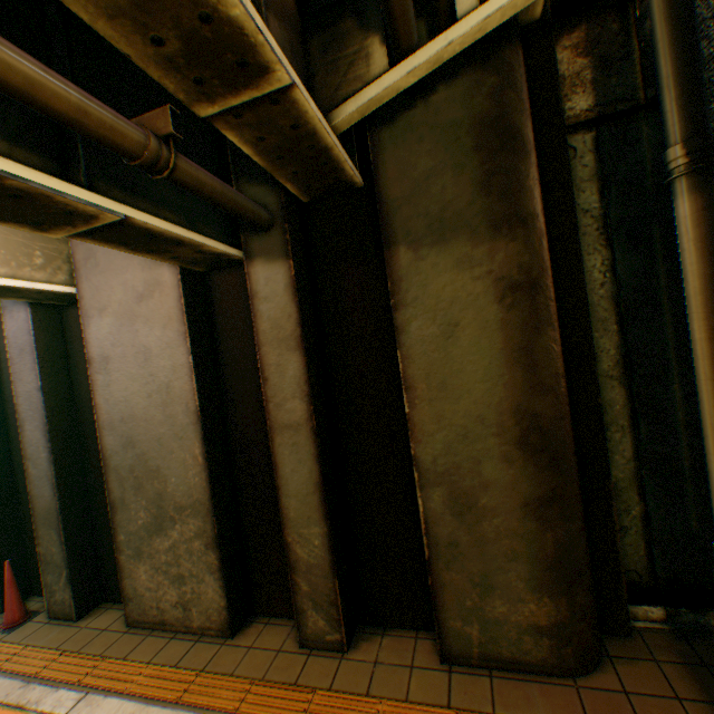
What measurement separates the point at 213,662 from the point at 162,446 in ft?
7.48

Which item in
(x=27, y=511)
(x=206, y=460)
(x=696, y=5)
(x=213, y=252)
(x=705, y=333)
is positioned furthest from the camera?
(x=27, y=511)

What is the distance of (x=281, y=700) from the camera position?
3.14 meters

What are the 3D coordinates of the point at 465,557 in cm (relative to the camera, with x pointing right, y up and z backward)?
(97, -179, -319)

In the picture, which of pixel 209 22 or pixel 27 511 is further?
pixel 27 511

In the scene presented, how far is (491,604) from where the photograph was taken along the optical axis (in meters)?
3.15

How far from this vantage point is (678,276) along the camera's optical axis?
132 inches

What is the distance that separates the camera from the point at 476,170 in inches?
118

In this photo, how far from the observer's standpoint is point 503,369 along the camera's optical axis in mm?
3021

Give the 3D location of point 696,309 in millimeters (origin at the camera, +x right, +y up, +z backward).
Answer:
(2065, 288, -2170)

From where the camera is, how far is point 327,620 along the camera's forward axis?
361 cm

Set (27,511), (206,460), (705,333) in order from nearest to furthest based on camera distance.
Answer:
(705,333), (206,460), (27,511)

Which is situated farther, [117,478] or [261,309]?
[117,478]

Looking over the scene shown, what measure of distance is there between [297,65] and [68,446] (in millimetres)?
5252

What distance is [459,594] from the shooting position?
10.6 ft

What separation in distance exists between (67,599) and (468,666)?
500 centimetres

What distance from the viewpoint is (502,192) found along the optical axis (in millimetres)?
2957

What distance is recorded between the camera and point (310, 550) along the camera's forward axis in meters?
3.62

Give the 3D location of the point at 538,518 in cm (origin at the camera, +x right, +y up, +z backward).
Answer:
(153, -136, -300)

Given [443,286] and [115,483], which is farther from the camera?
[115,483]

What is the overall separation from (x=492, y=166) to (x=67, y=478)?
6141 mm

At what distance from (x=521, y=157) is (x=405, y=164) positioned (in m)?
0.96

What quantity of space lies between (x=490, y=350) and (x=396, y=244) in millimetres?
1248
